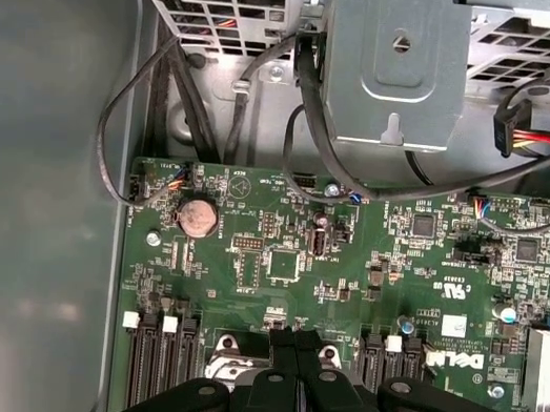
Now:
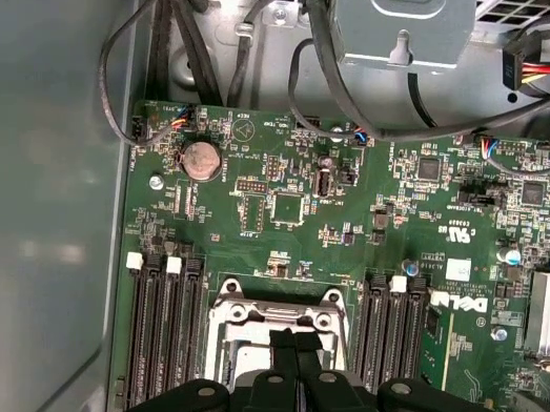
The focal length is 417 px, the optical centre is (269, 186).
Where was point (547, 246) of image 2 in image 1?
[542, 302]
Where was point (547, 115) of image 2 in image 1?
[540, 170]
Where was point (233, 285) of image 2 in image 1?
[229, 341]
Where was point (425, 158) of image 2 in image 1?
[419, 214]
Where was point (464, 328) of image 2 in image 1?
[460, 385]
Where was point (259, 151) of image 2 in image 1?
[255, 208]
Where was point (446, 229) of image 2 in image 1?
[441, 285]
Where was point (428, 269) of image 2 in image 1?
[424, 325]
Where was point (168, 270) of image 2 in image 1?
[164, 329]
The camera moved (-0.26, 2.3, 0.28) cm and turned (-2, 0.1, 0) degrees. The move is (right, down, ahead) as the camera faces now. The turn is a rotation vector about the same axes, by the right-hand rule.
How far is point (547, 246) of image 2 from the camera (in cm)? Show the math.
In image 1: (542, 302)
Lens distortion: small
Corrected for the turn = (542, 302) rotated by (2, -0.1, 0) degrees = (539, 286)
Disparity in y = 286 − 246 = 40 px
Pixels from centre = 286 − 186 = 100 px
Depth = (focal length × move down − pixels from centre × move ahead) ÷ disparity = (417 × 2.3 − 100 × 0.28) ÷ 40 = (959.1 − 28) ÷ 40 = 931.1 ÷ 40 = 23.3 cm
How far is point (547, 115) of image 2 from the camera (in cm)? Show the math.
In image 1: (540, 170)
Lens distortion: small
Corrected for the turn = (540, 170) rotated by (2, -0.1, 0) degrees = (539, 155)
Disparity in y = 155 − 115 = 40 px
Pixels from centre = 155 − 186 = -31 px
Depth = (focal length × move down − pixels from centre × move ahead) ÷ disparity = (417 × 2.3 − (-31) × 0.28) ÷ 40 = (959.1 − (-8.68)) ÷ 40 = 967.78 ÷ 40 = 24.2 cm
